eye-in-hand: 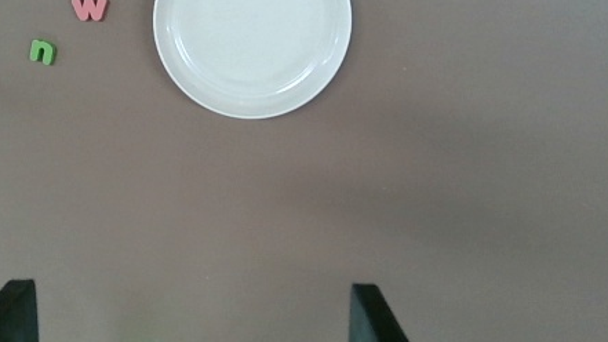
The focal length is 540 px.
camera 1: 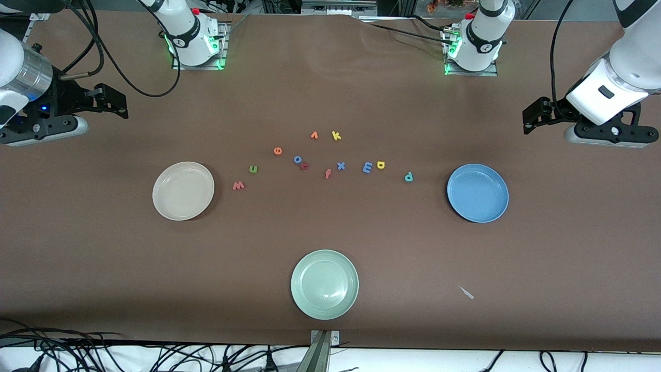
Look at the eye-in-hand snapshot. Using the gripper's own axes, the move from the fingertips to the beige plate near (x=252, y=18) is 1.4 inches to the right, 3.9 inches up and 15.9 inches forward.
